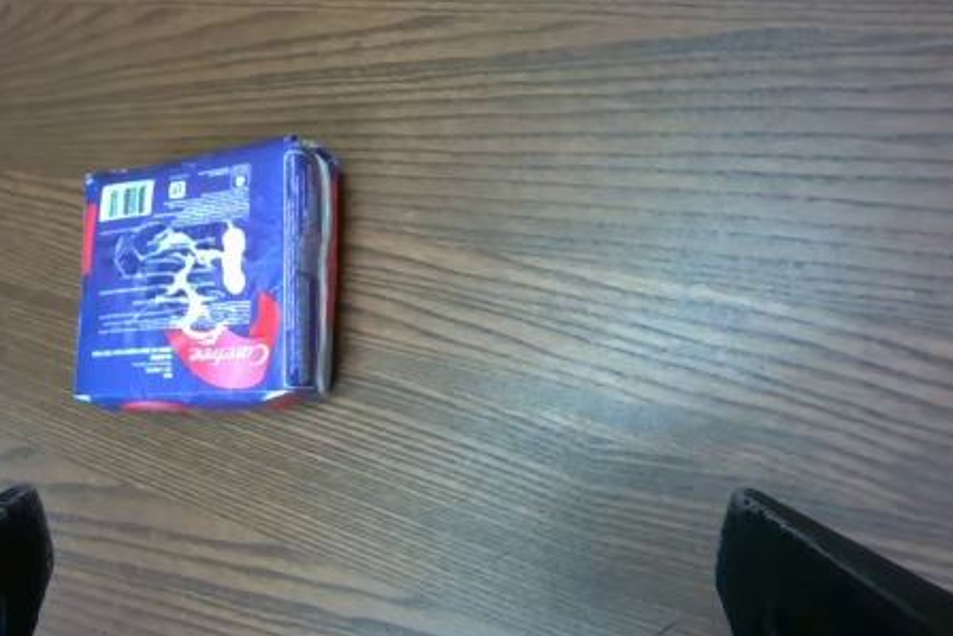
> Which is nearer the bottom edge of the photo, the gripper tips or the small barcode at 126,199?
The gripper tips are closer to the bottom edge than the small barcode at 126,199.
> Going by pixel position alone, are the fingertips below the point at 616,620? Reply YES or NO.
NO.
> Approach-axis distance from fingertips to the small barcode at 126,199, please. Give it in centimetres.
Along the tool axis, the small barcode at 126,199 sits beyond the tool tip by 25.5 cm.
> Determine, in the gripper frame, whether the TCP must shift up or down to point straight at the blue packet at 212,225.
For pointing at the blue packet at 212,225, the required vertical shift in the gripper's frame is down.
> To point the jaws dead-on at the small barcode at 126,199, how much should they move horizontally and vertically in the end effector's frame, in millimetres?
To line the gripper up with the small barcode at 126,199 in its own frame, it should move 128 mm to the left and 39 mm down.
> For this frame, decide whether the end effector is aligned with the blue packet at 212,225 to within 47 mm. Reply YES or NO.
NO
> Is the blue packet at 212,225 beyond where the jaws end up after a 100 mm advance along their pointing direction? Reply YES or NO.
YES
